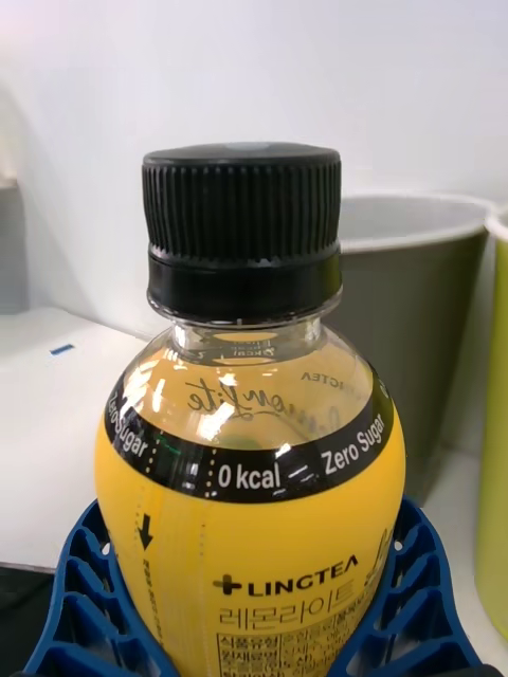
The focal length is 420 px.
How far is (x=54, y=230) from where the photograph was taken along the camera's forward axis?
2.489 ft

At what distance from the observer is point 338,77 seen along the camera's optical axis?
1.103 feet

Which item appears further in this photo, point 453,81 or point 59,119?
point 59,119

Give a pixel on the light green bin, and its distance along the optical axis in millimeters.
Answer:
(493, 423), 205 millimeters

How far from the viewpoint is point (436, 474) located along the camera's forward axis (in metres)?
0.362

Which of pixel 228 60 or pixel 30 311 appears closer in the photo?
pixel 228 60

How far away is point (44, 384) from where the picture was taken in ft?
1.895

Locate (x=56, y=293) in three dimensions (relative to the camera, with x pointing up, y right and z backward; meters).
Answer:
(0.096, -0.410, -0.864)

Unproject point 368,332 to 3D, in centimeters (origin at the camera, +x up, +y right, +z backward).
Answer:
(0.3, 5.9, -21.0)

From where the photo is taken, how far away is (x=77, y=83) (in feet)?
1.792

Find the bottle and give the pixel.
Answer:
(249, 497)

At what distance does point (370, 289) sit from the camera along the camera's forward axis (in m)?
0.195

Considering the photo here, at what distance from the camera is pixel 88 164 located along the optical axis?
1.982ft

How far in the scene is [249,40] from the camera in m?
0.374

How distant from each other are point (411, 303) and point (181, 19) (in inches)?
15.50

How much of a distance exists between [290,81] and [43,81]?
43.1cm

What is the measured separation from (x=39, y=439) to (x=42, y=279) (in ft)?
1.753

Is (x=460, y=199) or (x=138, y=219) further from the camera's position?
(x=138, y=219)

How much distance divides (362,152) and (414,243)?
0.200m

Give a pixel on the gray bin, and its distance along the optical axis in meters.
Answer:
(418, 307), 0.208 meters
